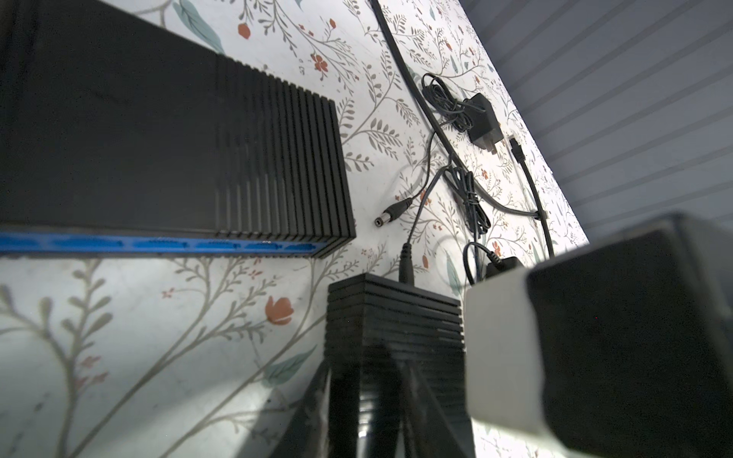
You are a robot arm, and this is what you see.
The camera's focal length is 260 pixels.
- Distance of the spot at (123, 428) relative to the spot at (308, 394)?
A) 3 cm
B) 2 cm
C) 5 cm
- C) 5 cm
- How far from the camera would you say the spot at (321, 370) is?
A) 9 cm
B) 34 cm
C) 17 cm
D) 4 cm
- A) 9 cm
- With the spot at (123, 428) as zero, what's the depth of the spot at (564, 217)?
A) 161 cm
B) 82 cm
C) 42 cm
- C) 42 cm
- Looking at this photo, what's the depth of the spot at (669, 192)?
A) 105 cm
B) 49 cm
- B) 49 cm
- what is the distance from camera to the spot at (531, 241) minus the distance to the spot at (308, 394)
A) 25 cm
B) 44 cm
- A) 25 cm
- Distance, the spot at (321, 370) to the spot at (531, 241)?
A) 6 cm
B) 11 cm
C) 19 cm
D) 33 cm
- D) 33 cm
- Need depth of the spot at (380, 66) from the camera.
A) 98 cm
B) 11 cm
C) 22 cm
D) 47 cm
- C) 22 cm
